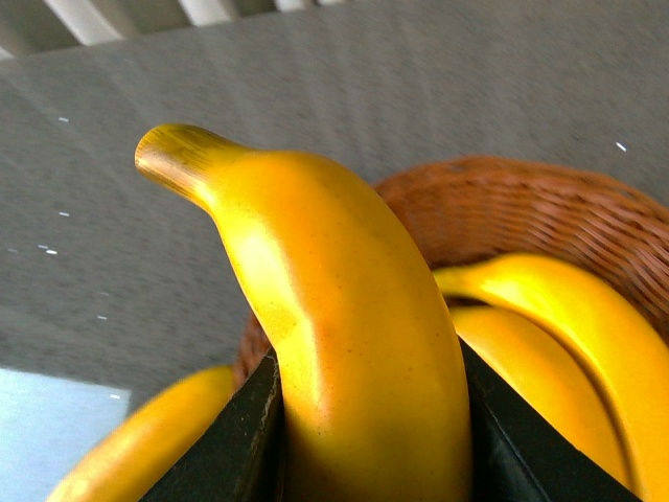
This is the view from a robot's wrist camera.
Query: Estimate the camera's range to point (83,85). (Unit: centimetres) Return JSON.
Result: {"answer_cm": 41.9}
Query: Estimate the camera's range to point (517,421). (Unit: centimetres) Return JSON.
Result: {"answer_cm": 7.0}
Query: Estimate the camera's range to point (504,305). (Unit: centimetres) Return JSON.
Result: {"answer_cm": 20.3}
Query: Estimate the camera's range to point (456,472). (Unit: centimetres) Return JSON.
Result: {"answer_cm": 7.1}
